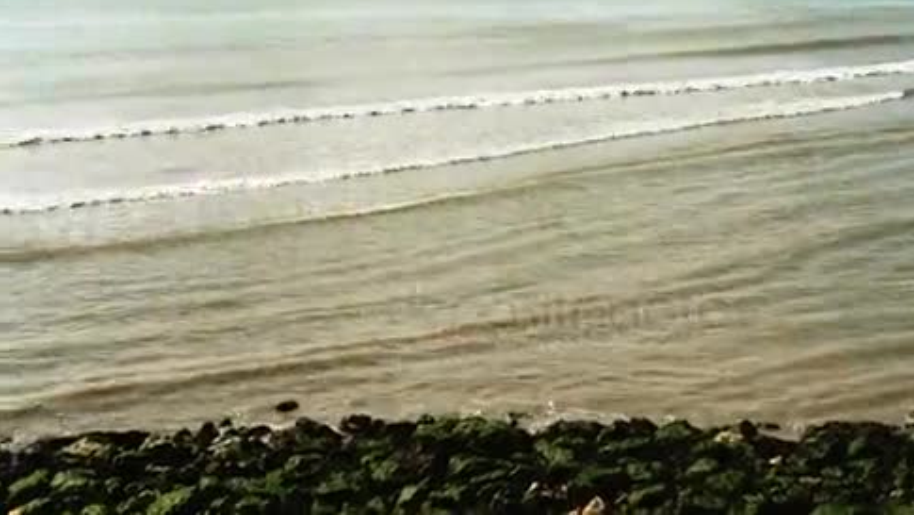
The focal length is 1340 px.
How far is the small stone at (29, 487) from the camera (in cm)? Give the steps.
Endpoints: (4, 488), (52, 488)
True span ≈ 33.4 cm
Apparent span = 52 − 4 = 48 px
Distance from the camera = focal length × true span ÷ apparent span = 1340 × 33.4 ÷ 48 = 932.4 cm
